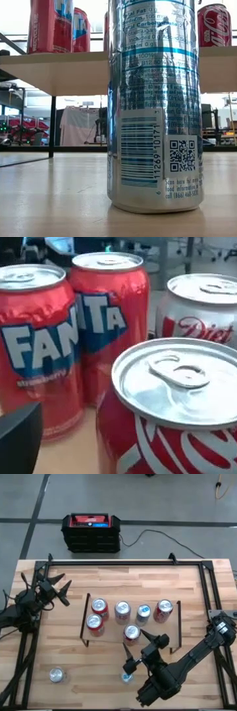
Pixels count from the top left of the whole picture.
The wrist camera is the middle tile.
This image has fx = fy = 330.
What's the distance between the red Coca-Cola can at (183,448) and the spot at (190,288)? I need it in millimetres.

121 mm

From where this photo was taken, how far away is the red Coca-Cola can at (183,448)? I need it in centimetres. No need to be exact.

10 cm

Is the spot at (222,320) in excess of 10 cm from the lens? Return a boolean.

True

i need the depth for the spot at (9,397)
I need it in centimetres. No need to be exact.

23 cm

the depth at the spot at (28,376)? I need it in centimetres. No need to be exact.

22 cm

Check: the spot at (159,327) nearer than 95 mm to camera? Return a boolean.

False

